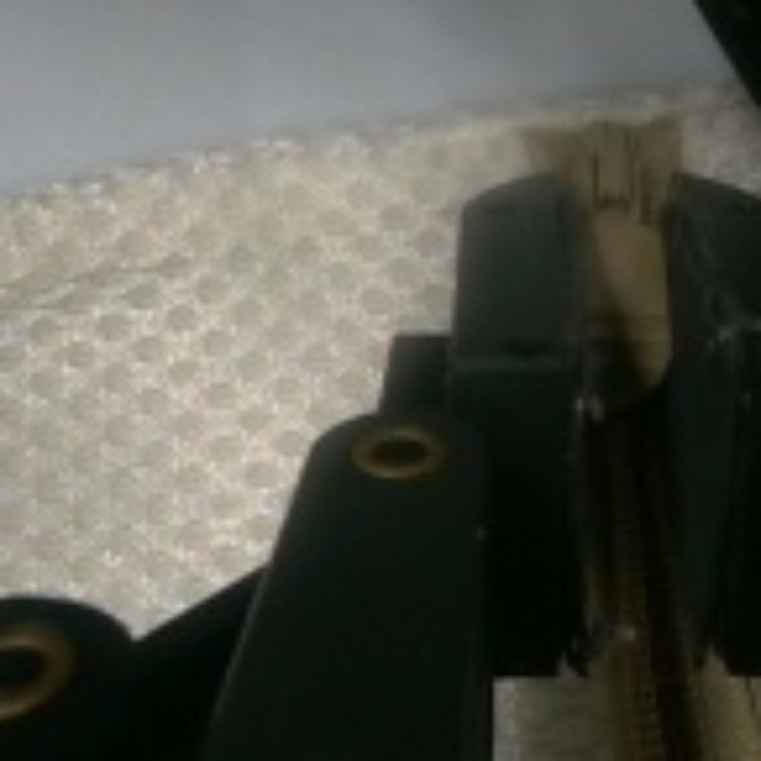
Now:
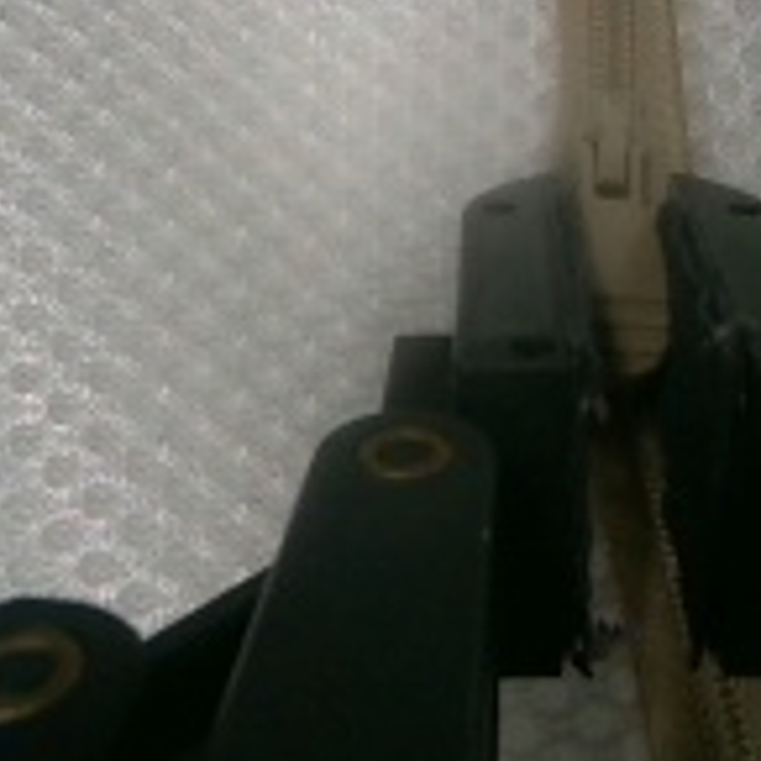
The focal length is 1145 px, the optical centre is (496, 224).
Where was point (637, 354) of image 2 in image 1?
moved
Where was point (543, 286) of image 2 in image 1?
on the gripper
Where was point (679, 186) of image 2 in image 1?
on the gripper
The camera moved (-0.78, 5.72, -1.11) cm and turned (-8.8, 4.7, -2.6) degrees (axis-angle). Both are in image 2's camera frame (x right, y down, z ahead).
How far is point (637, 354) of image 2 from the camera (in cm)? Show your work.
Same point in image 1: it moved, so can't triangulate
Estimated depth ~ 9.3 cm
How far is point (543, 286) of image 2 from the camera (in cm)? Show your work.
Same point in image 1: it moves with the camera, so can't triangulate
Estimated depth ~ 8.1 cm
